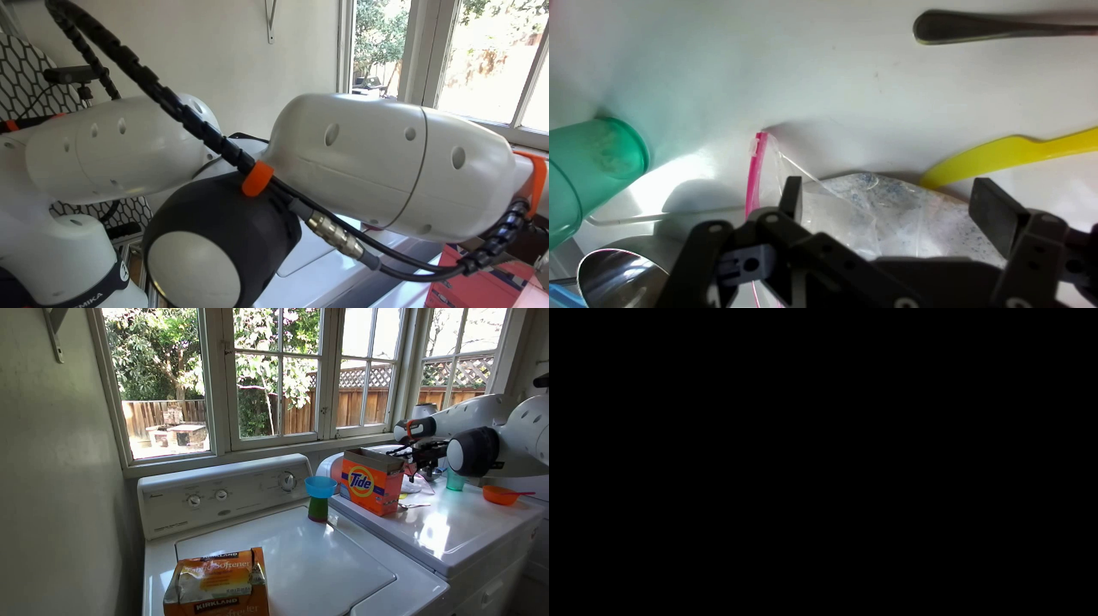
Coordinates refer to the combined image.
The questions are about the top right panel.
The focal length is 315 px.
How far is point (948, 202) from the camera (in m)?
0.230
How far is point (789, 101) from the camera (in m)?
0.240
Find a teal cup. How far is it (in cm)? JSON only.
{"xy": [595, 166], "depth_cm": 23.7}
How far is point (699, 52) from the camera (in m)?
0.240
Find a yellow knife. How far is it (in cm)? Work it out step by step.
Position in the image: (1003, 161)
Opposite edges: (1004, 137), (1011, 167)
Apparent size = √((1011 - 1004)² + (167 - 137)²) = 31 px
Physical size ≈ 2.3 cm
Depth = focal length × physical size / apparent size = 315 × 2.3 / 31 = 23.4 cm
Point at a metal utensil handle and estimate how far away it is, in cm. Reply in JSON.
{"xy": [977, 27], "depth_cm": 19.2}
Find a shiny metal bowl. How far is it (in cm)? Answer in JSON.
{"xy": [623, 278], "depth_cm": 30.6}
